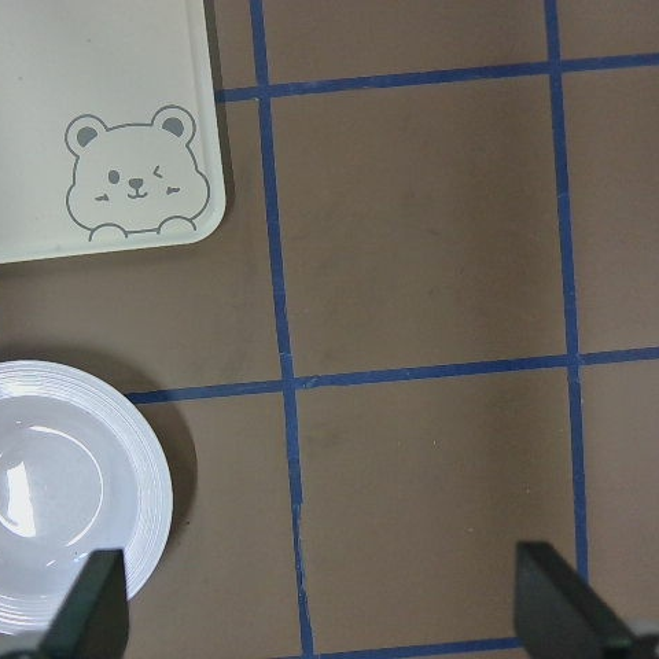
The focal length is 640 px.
Q1. Where does the plate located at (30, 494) sit laterally compared with the fingertips?
[A] right by 211 mm
[B] left by 211 mm
A1. B

Q2. Would a 200 mm advance of the TCP along its approach vector fall short of the plate?
[A] No
[B] Yes
A2. B

